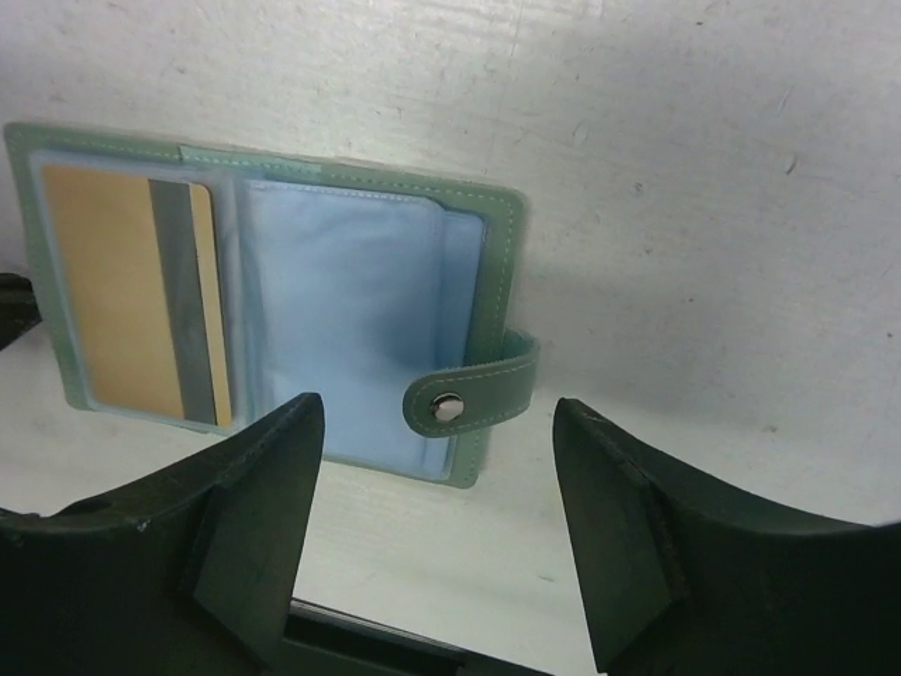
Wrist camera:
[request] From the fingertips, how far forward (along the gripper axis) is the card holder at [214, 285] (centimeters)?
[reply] about 4.7cm
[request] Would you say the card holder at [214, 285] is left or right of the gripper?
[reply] left
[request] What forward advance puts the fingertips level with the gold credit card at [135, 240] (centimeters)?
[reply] about 5.4cm
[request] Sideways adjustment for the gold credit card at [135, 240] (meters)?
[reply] 0.096m to the left
